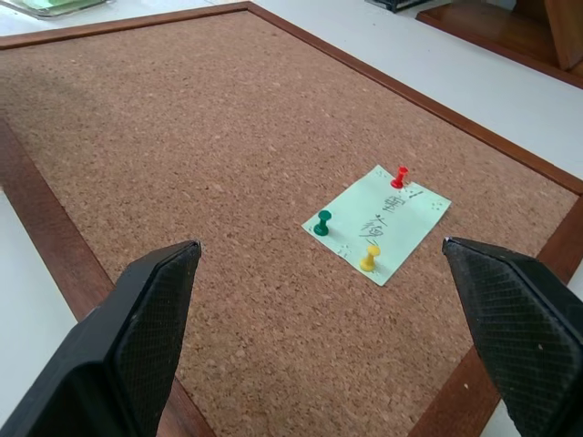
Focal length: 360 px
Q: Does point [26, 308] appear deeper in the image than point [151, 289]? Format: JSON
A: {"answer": true}
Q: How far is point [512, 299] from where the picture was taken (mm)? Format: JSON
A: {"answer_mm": 73}
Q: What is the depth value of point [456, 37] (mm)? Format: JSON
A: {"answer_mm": 420}
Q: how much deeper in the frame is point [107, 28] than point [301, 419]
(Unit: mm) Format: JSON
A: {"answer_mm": 183}
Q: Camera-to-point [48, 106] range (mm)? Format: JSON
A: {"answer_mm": 229}
